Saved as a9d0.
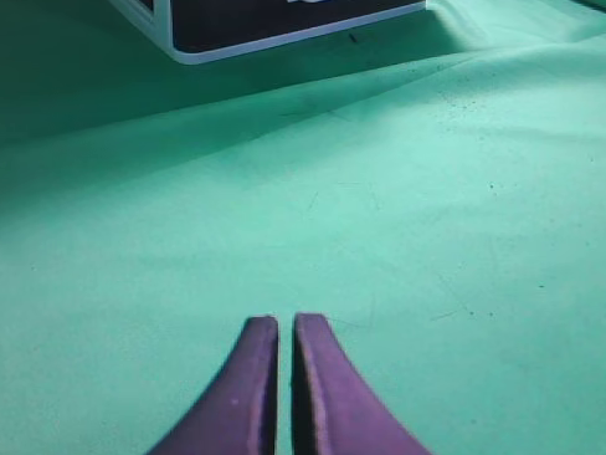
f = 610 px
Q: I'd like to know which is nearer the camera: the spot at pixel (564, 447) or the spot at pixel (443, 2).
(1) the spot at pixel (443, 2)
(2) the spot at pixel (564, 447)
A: (2) the spot at pixel (564, 447)
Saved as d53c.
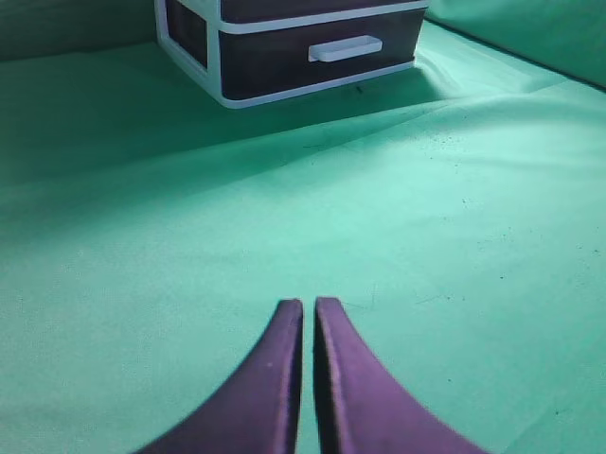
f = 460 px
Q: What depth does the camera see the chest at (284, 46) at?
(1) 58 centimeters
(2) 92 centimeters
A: (1) 58 centimeters
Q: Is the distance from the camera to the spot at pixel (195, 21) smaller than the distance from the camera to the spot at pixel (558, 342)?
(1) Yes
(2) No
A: (2) No
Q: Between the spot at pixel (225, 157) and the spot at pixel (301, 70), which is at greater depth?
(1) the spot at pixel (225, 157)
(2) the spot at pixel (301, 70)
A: (2) the spot at pixel (301, 70)
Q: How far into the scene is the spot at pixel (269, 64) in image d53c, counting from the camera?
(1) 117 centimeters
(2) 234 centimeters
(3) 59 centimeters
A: (3) 59 centimeters
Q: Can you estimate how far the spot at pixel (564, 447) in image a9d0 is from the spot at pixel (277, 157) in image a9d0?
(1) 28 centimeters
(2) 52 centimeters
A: (1) 28 centimeters
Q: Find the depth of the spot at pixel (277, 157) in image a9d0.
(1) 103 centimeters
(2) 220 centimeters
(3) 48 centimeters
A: (3) 48 centimeters
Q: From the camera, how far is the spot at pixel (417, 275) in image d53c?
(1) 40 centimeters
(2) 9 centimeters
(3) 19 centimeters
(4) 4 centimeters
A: (1) 40 centimeters
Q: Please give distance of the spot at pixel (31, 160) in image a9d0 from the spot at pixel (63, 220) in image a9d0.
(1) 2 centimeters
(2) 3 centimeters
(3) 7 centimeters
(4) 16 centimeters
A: (3) 7 centimeters
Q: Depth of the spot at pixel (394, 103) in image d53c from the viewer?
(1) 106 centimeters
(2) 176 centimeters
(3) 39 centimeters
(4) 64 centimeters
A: (4) 64 centimeters
